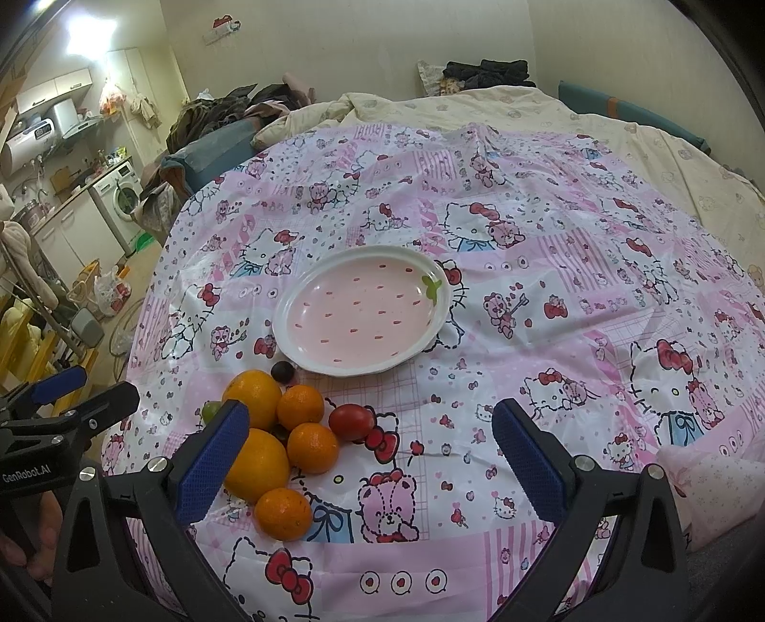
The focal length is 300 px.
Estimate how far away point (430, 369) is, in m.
0.270
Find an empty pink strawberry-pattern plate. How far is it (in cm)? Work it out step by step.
Location: (361, 311)
Endpoints: (272, 321), (451, 300)
Size in the image = sqrt((451 - 272)**2 + (321 - 300)**2) = 180 px
Physical size ~ 19.7 cm
Distance = focal length * physical size / size in the image = 300 * 19.7 / 180 = 32.8 cm
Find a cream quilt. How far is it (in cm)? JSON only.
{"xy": [526, 110], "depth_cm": 82.2}
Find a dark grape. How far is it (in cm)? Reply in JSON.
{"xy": [282, 371], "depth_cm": 29.2}
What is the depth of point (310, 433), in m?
0.218
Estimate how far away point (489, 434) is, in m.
0.208
